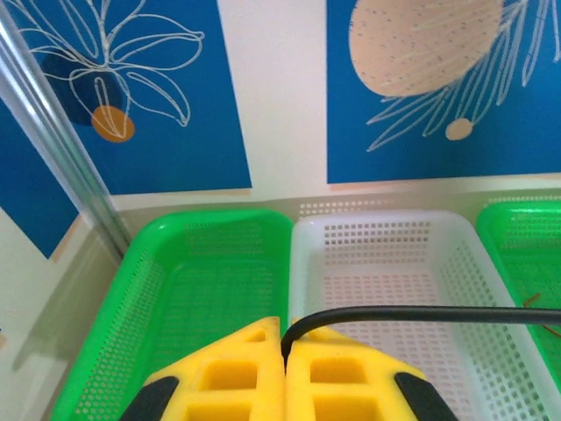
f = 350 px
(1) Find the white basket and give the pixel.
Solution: (386, 263)
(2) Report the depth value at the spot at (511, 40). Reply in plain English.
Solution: The camera is 0.407 m from the spot at (511, 40).
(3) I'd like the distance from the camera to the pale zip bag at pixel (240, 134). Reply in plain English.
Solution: I can't answer that: there isn't a pale zip bag in the photo.
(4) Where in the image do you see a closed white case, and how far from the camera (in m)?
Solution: I can't answer that: there isn't a closed white case in the photo.
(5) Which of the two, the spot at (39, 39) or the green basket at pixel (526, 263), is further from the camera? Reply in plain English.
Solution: The green basket at pixel (526, 263).
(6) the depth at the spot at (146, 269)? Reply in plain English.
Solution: Roughly 0.551 m.
